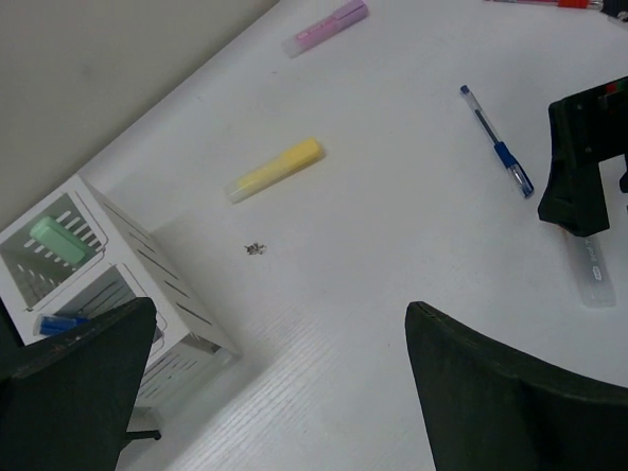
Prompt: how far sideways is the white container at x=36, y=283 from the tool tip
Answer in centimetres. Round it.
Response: 21 centimetres to the left

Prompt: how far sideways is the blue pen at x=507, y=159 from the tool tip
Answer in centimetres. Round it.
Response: 22 centimetres to the right

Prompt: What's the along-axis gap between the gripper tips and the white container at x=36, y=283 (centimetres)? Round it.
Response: around 13 centimetres

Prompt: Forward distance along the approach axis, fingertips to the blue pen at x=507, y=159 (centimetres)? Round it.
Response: around 26 centimetres

